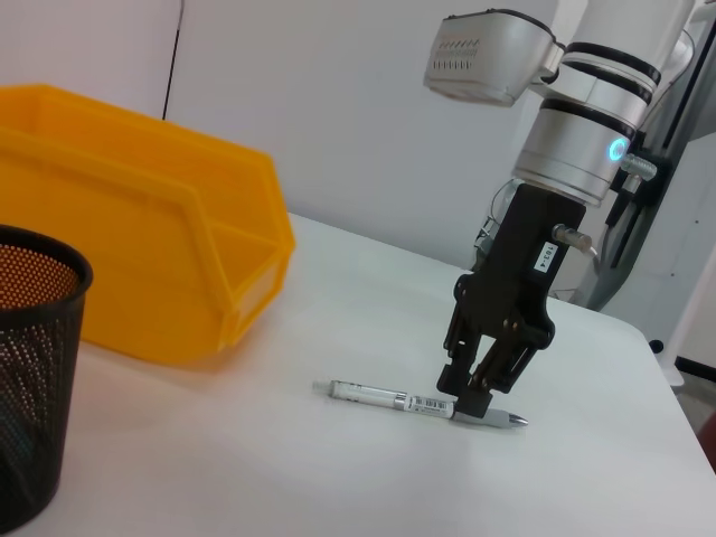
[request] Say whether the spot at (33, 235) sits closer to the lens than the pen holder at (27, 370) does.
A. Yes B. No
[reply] B
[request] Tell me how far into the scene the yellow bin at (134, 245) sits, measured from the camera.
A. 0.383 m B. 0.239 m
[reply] A
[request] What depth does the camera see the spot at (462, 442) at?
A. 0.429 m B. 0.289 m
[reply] A
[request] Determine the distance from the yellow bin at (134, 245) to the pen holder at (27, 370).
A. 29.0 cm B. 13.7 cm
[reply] B
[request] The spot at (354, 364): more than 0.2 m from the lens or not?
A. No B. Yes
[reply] B
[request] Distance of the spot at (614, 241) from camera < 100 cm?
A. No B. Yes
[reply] A
